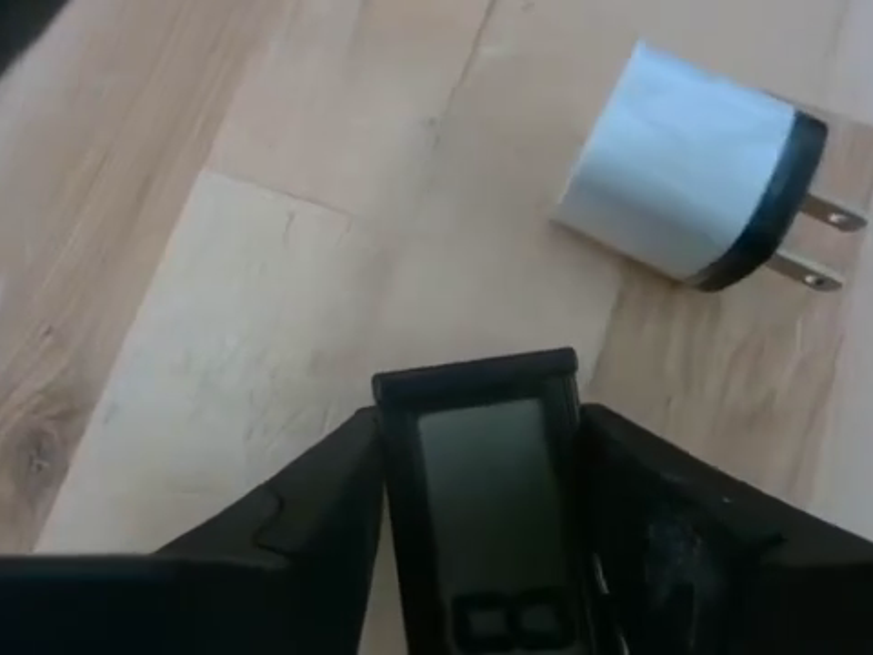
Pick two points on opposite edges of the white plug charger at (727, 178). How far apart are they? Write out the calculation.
Physical span ≈ 3.1 cm
Edge pixels: (685, 281), (763, 93)
Span in pixels = √((763 - 685)² + (281 - 93)²) = 204 px
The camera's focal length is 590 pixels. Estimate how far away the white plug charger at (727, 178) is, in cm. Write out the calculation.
Distance = focal length × physical span / span in pixels = 590 × 3.1 / 204 = 9.0 cm
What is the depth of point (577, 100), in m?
0.118
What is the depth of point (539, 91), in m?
0.118
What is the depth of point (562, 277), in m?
0.113
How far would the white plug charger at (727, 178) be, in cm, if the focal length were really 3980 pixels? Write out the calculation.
Distance = focal length × physical span / span in pixels = 3980 × 3.1 / 204 = 60.5 cm
